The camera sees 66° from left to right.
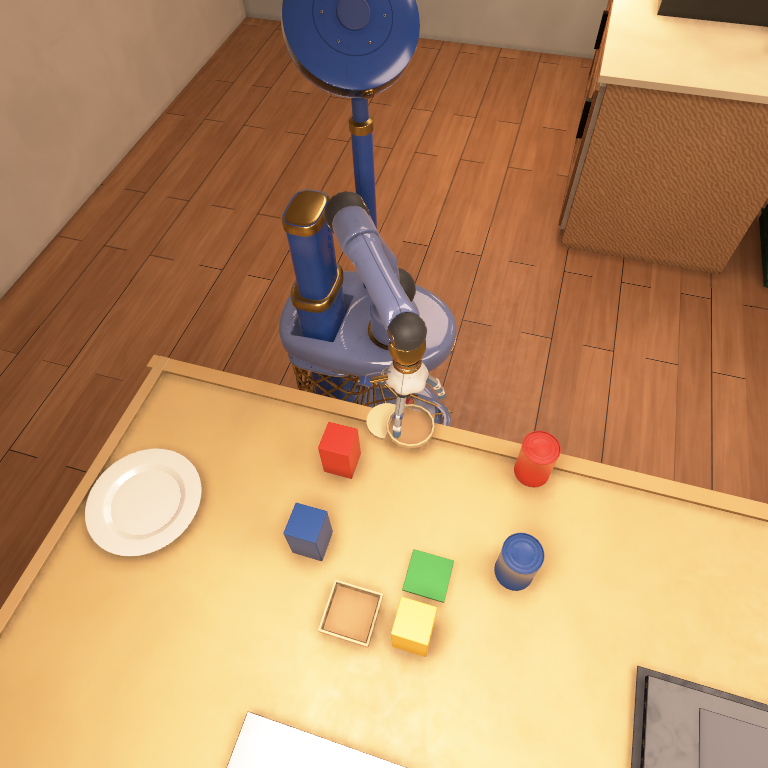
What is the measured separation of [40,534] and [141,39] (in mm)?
2912

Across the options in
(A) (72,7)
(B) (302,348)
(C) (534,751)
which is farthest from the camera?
(A) (72,7)

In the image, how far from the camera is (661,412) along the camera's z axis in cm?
251.6

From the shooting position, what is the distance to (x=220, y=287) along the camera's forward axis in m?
2.992

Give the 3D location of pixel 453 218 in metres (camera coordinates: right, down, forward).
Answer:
(0.378, -0.899, 3.229)

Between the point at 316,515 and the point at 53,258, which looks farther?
the point at 53,258

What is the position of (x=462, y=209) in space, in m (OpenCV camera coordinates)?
(0.432, -0.960, 3.268)

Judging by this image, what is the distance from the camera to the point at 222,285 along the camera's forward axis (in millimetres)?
2999

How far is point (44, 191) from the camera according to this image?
3.101m

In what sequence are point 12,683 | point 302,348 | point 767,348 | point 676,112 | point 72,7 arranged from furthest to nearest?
1. point 72,7
2. point 767,348
3. point 676,112
4. point 302,348
5. point 12,683

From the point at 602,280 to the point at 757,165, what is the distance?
77.7 centimetres

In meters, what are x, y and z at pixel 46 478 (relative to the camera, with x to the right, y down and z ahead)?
(-1.377, 0.385, 2.424)

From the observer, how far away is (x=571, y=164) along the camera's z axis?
128.11 inches

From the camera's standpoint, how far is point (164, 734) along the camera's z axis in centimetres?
110.3

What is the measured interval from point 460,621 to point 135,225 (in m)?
2.904

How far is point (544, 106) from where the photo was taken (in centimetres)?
379.5

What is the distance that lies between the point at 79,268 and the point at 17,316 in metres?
0.387

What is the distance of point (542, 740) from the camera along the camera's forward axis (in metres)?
1.081

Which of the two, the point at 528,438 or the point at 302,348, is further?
the point at 302,348

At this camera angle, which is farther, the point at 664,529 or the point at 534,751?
the point at 664,529

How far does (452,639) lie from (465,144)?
3128 mm

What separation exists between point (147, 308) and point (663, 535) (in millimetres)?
2512

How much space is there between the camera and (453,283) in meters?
2.962
